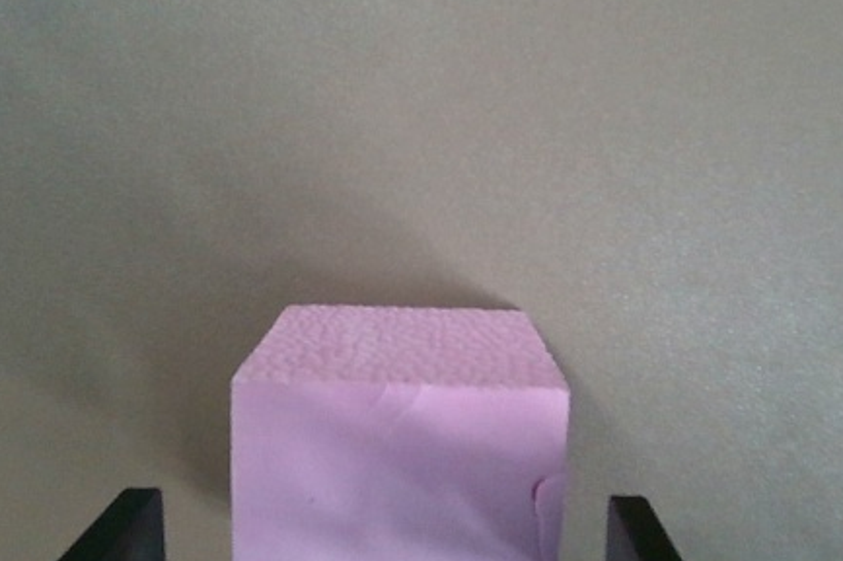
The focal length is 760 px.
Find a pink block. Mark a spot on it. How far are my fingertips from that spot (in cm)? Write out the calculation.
Where the fingertips would meet: pixel (387, 533), depth ~ 16.4 cm
Pink block: pixel (396, 511), depth ~ 13.7 cm
Ahead = object depth - fingertip depth = 13.7 - 16.4 = -2.7 cm
Right of the fingertips ~ 0.3 cm
Down from the fingertips ~ -1.4 cm
Straight-line distance = sqrt(ahead**2 + right**2 + down**2) = sqrt((-2.7)**2 + 0.3**2 + (-1.4)**2) = 3.1 cm
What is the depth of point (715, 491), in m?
0.198
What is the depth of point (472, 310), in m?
0.190
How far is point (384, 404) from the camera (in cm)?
13.5
